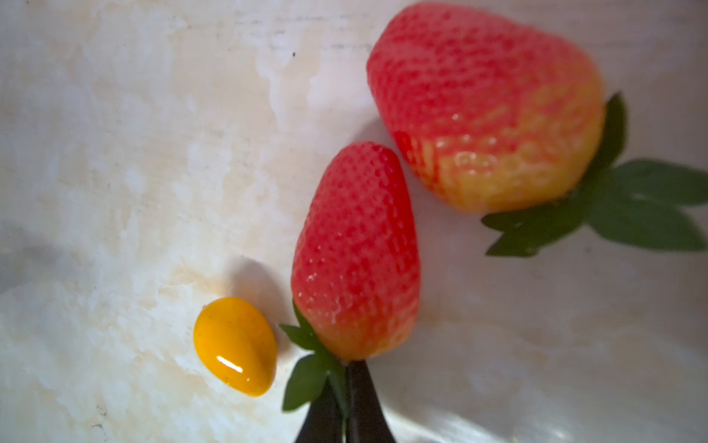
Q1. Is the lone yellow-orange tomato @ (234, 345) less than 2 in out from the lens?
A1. no

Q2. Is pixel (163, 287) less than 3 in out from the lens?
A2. no

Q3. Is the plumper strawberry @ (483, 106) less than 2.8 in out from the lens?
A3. yes

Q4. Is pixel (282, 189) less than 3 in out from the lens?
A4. no

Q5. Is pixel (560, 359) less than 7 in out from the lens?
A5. yes

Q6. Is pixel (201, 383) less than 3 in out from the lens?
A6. no

